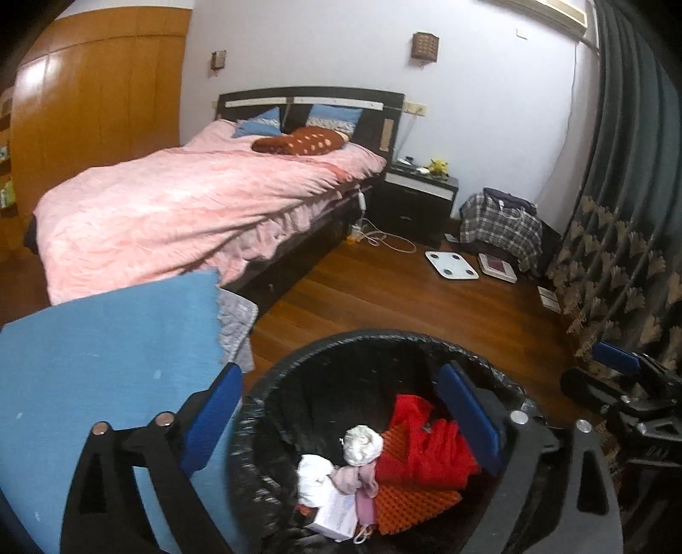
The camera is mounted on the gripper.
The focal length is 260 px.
Prompt: Estimate how far from the lens the surface at (238, 452) is. Answer in a sentence.
Response: The z-distance from the camera to the surface at (238, 452) is 0.18 meters.

Prompt: Give me the depth of the surface at (325, 500). Answer in a sentence.
Response: In this image, the depth of the surface at (325, 500) is roughly 0.25 meters.

Prompt: depth of the surface at (351, 390)
Answer in a sentence.
Response: From where the picture was taken, the surface at (351, 390) is about 0.32 meters away.

Prompt: what is distance between the surface at (480, 242) and the surface at (408, 156)
Answer in a sentence.
Response: Going straight from the surface at (480, 242) to the surface at (408, 156) covers 0.84 meters.

Prompt: what depth is the surface at (408, 156) at
Answer in a sentence.
Response: Judging by eye, the surface at (408, 156) is 1.77 meters from the camera.

Prompt: Checking: how far is the surface at (230, 122) from my camera right now? Answer in a sentence.
Response: From the viewpoint of this photo, the surface at (230, 122) is 1.93 meters away.

Prompt: What is the Euclidean distance between the surface at (238, 452) and the surface at (351, 390)? Answer in a sentence.
Response: The real-world distance between the surface at (238, 452) and the surface at (351, 390) is approximately 0.18 meters.

